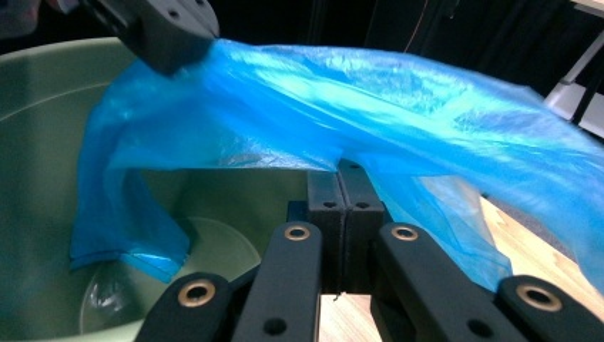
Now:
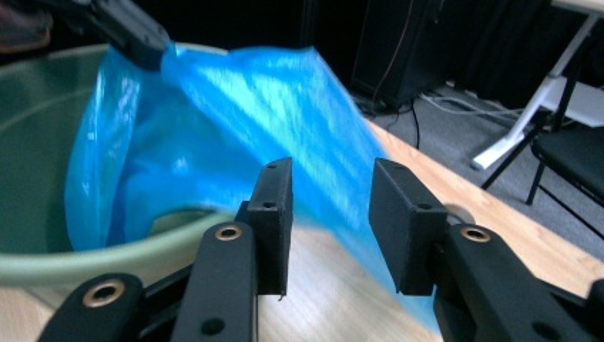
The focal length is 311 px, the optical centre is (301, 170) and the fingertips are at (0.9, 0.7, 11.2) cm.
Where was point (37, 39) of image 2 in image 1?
[18, 23]
